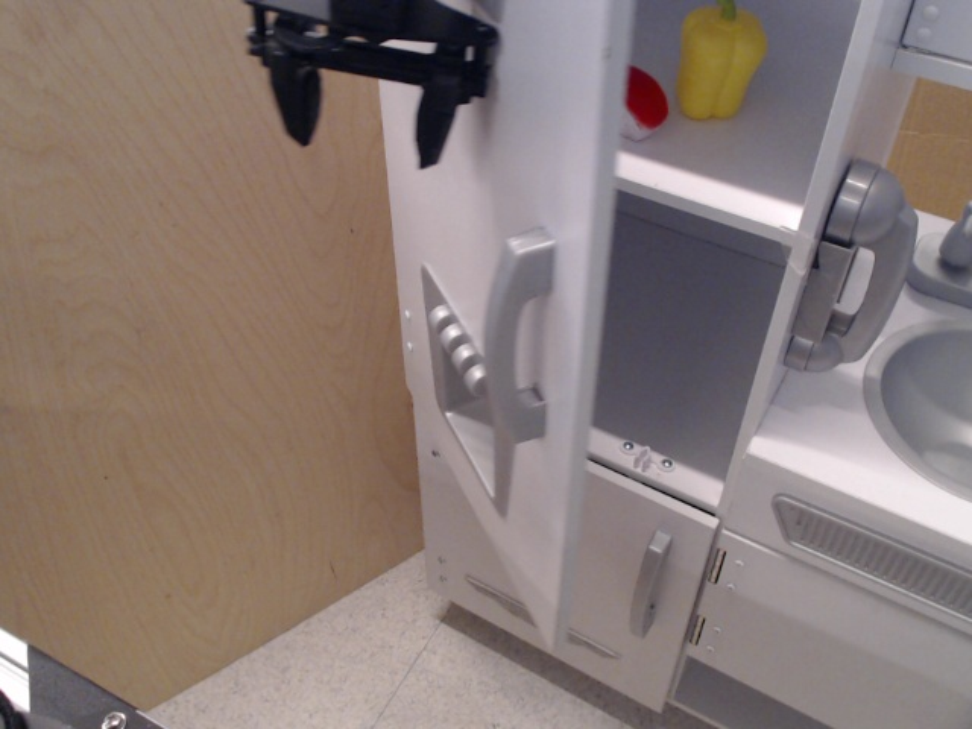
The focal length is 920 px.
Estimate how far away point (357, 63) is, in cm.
38.6
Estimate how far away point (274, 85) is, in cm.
38.9
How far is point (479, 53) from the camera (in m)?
0.377
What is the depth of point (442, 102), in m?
0.385
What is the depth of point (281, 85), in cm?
38.9
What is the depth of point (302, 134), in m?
0.411
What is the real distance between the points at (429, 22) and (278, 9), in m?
0.060
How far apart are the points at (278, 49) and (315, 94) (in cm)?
4.1
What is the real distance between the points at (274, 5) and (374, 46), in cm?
4.4
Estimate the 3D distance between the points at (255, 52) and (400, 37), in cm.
6.7
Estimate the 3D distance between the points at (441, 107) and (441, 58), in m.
0.020
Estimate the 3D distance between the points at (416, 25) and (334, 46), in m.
0.038
